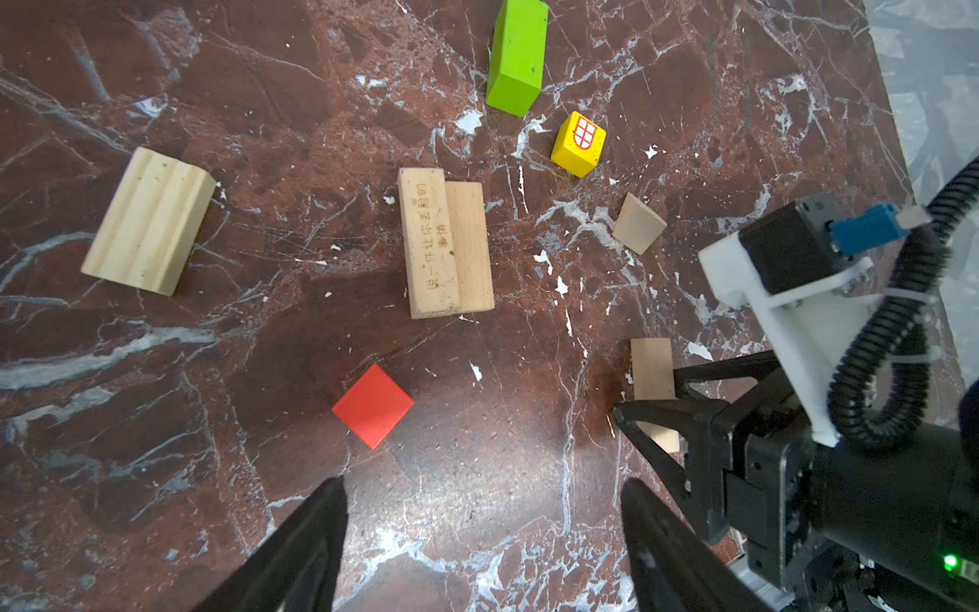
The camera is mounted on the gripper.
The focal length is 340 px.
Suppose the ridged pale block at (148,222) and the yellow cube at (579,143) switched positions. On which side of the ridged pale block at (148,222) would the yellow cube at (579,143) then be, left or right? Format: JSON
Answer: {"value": "left"}
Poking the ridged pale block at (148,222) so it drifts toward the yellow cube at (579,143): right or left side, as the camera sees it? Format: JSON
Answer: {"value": "left"}
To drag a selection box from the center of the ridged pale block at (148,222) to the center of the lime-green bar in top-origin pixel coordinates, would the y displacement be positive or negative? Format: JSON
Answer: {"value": "negative"}
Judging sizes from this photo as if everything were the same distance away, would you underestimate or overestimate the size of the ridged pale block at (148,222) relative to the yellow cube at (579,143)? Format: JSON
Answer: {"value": "overestimate"}
